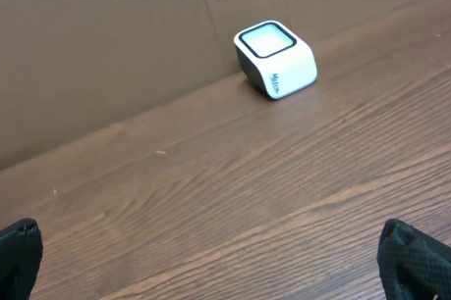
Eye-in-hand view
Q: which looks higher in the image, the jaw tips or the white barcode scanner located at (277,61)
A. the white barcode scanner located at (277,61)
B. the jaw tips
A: A
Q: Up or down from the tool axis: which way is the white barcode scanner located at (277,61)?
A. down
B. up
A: A
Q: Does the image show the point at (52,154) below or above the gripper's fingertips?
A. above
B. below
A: A
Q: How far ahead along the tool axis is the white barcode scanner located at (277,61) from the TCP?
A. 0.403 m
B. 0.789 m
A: A
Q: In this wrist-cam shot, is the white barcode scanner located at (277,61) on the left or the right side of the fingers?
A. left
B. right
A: B
